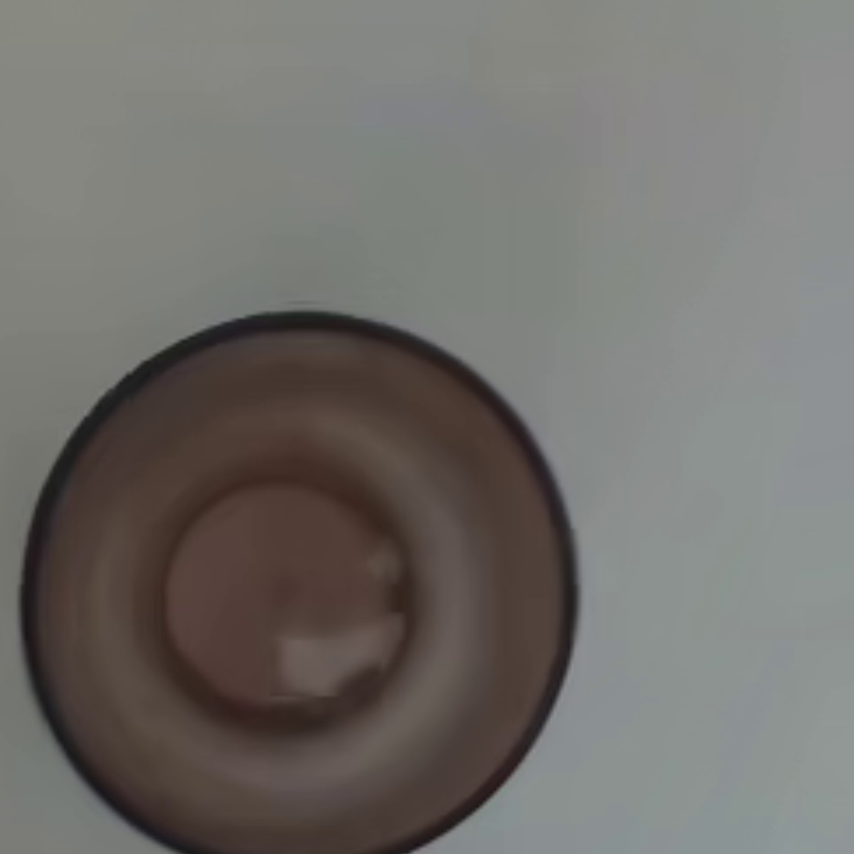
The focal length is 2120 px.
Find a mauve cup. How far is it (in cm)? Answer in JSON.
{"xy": [299, 558], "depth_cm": 35.3}
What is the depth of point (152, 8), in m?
0.35
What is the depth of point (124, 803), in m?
0.26
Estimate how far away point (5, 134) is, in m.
0.35
